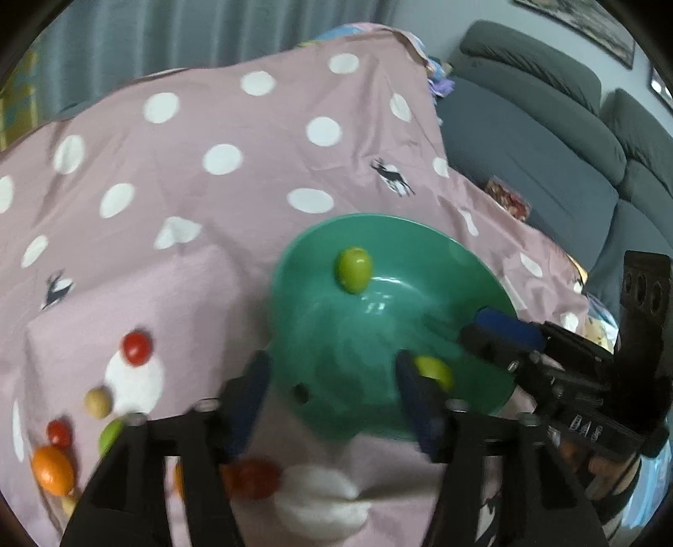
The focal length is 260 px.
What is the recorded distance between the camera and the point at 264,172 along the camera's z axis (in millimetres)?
398

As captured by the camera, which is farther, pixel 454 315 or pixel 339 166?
pixel 339 166

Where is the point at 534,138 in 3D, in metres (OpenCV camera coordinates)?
(0.566, -0.422, 0.476)

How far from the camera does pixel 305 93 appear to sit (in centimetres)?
42.5

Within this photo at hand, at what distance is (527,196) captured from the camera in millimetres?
476

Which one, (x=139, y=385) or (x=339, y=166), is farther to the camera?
(x=339, y=166)

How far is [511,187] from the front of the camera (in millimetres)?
486

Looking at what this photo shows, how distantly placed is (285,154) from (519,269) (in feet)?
1.639

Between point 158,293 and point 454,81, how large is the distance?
93.9cm

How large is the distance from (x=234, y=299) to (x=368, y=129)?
0.435 metres

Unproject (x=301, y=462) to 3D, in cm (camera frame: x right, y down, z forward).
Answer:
(-2.2, 11.8, 14.5)

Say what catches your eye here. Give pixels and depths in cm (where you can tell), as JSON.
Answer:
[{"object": "pink polka-dot cloth", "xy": [189, 126], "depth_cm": 35.3}, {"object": "grey sofa", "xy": [526, 147], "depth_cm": 48.3}, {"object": "green bowl", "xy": [303, 269], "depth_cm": 21.9}, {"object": "beige ball", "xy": [99, 402]}]

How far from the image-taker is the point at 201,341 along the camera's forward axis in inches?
7.75

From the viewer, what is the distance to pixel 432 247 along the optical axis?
10.02 inches

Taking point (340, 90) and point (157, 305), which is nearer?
point (157, 305)

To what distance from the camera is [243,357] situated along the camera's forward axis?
184 mm

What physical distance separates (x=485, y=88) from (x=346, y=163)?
61.9cm

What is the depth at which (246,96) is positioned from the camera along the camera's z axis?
0.389 meters
